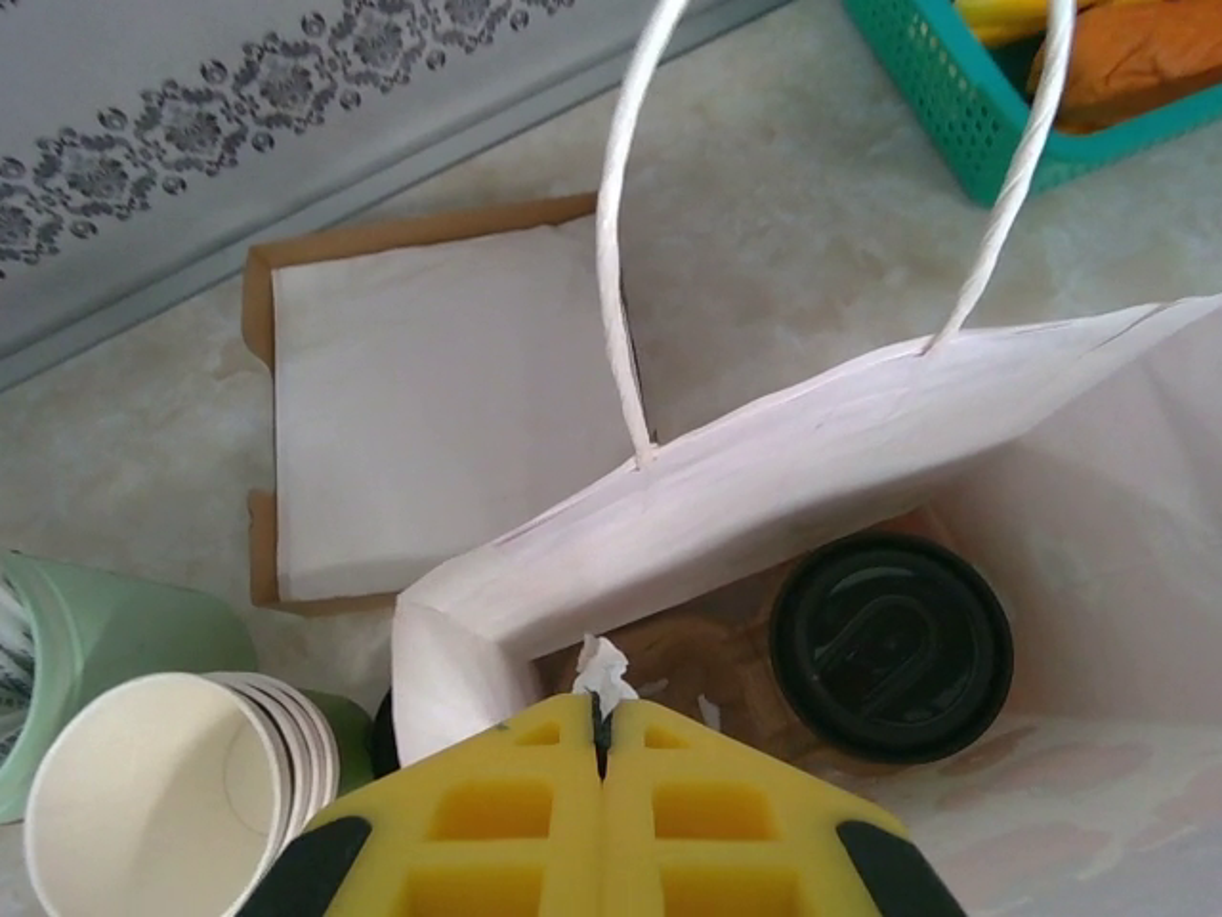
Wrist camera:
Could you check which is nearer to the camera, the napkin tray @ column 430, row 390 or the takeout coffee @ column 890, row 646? takeout coffee
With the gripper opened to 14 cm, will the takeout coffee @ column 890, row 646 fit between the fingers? Yes.
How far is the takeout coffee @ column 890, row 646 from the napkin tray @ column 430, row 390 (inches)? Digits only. 10.6
